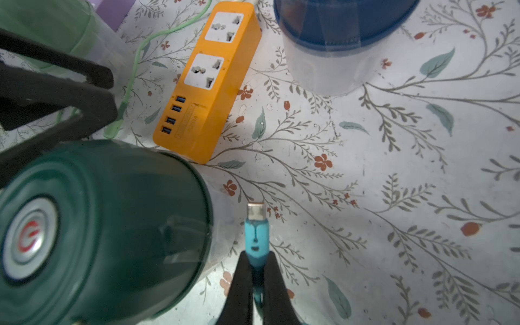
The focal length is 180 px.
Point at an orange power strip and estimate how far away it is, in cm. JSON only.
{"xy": [190, 125], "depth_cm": 16.7}
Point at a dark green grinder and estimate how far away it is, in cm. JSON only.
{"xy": [78, 222], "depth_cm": 6.1}
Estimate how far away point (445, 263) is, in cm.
12.1
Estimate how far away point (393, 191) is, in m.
0.139
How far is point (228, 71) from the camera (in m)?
0.174
